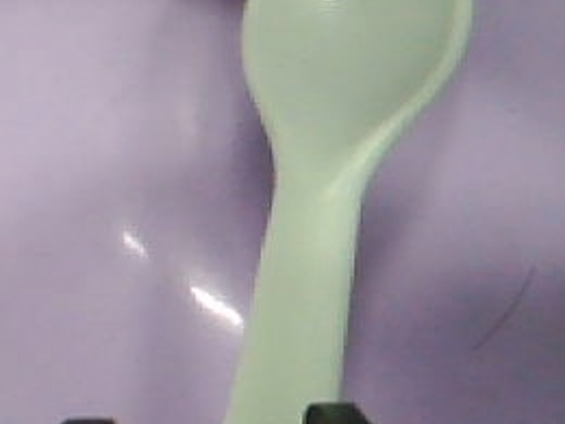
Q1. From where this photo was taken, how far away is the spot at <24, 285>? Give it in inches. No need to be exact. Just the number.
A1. 7

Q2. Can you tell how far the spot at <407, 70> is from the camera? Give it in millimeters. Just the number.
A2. 157

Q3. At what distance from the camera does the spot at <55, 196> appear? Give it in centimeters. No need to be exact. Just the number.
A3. 18

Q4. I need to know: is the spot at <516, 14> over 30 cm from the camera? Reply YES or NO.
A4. NO

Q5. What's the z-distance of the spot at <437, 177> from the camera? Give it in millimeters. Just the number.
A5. 168

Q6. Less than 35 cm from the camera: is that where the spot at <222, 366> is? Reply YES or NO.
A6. YES

